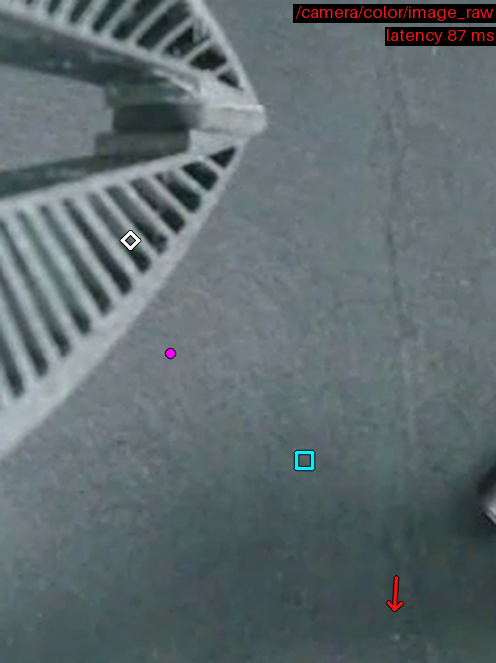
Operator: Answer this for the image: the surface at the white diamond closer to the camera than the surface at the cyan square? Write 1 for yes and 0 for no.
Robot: 1
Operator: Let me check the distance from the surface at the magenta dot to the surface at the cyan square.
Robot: The distance separating the surface at the magenta dot and the surface at the cyan square is roughly 5.0 cm.
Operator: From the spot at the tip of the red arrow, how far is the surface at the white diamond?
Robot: The distance from the spot at the tip of the red arrow to the surface at the white diamond is 21.4 cm.
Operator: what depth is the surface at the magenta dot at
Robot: The camera is separated from the surface at the magenta dot by 27.7 cm.
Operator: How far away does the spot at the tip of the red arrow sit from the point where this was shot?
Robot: The range from the camera to the spot at the tip of the red arrow is 28.8 cm.
